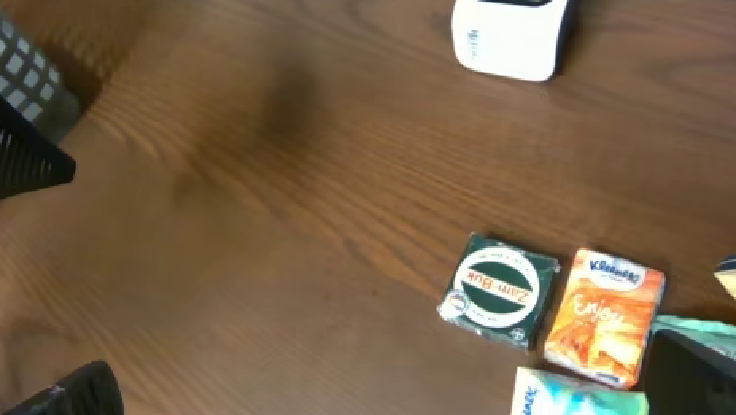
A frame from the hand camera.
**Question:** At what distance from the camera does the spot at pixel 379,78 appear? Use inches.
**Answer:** 19.5 in

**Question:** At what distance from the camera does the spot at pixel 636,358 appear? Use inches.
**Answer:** 11.7 in

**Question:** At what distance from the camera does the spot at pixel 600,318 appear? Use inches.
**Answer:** 12.1 in

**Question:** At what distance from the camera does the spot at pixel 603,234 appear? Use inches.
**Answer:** 14.2 in

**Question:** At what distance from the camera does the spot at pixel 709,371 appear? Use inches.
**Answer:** 3.0 in

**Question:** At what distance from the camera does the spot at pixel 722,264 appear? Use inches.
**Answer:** 11.2 in

